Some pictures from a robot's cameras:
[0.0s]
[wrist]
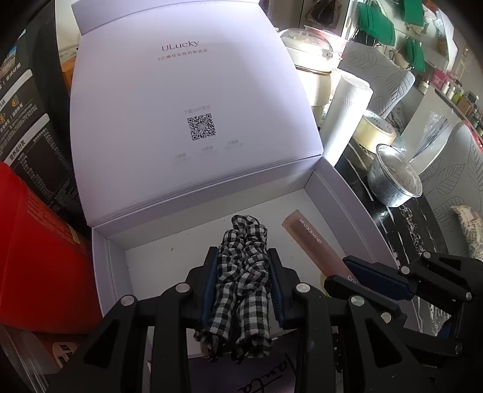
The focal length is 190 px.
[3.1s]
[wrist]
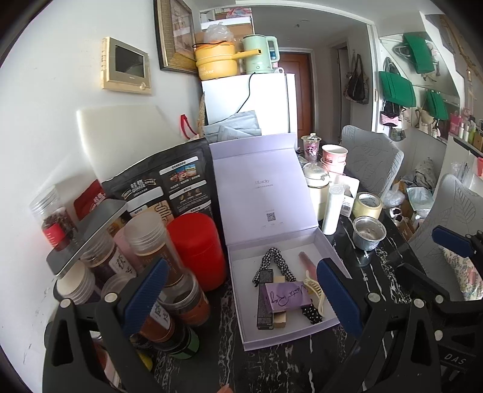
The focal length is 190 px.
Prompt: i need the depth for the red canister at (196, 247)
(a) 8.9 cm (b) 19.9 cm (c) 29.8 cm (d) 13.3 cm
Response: c

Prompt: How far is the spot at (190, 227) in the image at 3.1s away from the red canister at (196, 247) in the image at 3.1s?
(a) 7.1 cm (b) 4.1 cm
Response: b

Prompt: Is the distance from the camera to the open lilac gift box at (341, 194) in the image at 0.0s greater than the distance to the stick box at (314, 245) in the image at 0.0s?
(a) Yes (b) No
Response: a

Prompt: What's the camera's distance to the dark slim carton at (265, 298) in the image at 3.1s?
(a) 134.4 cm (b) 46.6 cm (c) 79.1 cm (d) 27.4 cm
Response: d

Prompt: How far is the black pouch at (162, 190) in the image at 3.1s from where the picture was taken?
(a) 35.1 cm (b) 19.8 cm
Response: a

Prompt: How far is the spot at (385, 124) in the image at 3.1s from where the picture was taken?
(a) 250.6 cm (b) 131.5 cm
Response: b

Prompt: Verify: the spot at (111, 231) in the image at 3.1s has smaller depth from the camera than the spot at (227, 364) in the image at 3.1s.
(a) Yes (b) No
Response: b

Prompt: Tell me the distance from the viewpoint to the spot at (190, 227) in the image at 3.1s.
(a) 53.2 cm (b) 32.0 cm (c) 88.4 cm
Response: b

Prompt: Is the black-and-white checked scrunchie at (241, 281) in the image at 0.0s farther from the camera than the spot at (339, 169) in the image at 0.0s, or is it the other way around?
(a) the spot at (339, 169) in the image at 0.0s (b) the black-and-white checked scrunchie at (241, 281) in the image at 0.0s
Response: a

